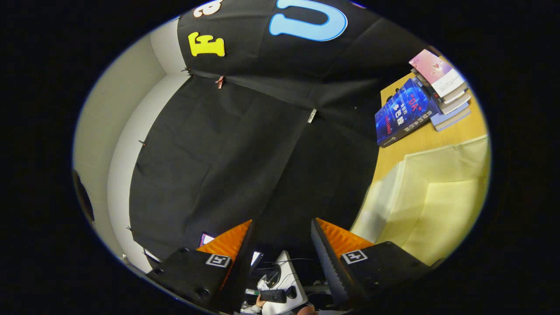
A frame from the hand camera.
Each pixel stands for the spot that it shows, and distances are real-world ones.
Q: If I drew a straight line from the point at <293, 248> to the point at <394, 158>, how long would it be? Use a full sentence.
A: The distance from the point at <293, 248> to the point at <394, 158> is 734 mm.
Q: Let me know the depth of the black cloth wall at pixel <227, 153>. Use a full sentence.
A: The estimated depth of the black cloth wall at pixel <227, 153> from the camera is 769 mm.
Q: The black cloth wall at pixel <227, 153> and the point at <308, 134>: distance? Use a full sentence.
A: The black cloth wall at pixel <227, 153> and the point at <308, 134> are 486 mm apart.
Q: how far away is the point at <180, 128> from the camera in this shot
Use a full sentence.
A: From where the picture was taken, the point at <180, 128> is about 776 mm away.
